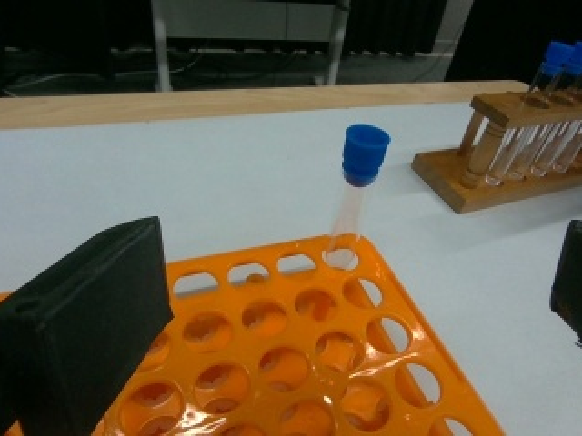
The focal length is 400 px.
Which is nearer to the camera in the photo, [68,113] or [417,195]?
[417,195]

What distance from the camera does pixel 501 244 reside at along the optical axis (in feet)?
0.932

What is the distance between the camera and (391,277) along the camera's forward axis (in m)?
0.182

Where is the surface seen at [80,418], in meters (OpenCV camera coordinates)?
(-0.033, 0.031, 0.064)

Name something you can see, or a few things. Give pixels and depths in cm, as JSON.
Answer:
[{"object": "capped tube", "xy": [350, 204], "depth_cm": 16.0}, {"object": "wooden rack", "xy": [526, 177], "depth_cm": 33.6}, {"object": "orange rack", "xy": [301, 355], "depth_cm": 15.1}]

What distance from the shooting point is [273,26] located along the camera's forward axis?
5.557ft

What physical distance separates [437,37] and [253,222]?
2.806 m

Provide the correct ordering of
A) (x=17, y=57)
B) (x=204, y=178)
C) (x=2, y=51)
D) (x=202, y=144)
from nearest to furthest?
1. (x=204, y=178)
2. (x=202, y=144)
3. (x=2, y=51)
4. (x=17, y=57)

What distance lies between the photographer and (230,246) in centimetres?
25.4

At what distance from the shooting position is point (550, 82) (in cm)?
27.2

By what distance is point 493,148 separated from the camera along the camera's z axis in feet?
0.931

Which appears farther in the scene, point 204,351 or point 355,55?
point 355,55

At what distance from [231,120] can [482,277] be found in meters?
0.254

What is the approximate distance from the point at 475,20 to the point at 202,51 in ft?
4.370

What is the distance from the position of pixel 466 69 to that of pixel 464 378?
5.216 feet

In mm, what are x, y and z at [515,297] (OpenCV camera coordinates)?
(147, 52, 247)

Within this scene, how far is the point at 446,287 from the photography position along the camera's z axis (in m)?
0.247

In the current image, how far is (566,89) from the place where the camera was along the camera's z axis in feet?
0.992
